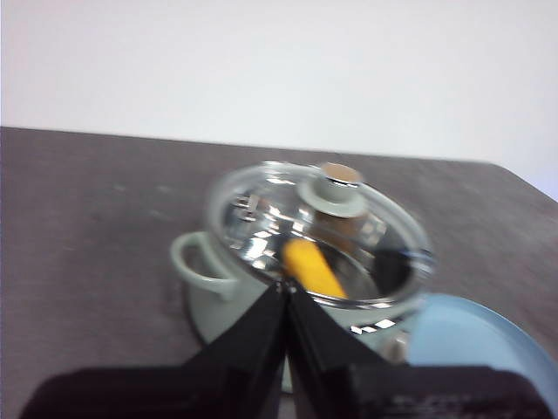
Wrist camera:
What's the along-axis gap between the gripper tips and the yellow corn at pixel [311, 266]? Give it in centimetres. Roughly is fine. about 27 centimetres
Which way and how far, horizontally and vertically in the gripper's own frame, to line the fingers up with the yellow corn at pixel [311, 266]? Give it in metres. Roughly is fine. 0.03 metres to the right / 0.14 metres down
